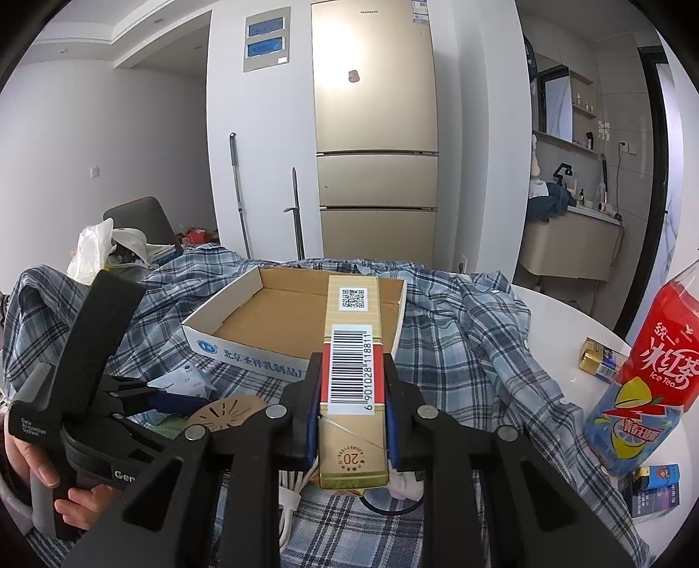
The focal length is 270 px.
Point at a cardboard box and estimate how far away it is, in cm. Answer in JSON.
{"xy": [353, 413], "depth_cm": 8.4}
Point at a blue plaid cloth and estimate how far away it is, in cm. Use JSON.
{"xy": [462, 350], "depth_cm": 27.4}
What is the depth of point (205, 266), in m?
0.483
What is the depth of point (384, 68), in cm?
81.9
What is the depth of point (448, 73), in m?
1.143
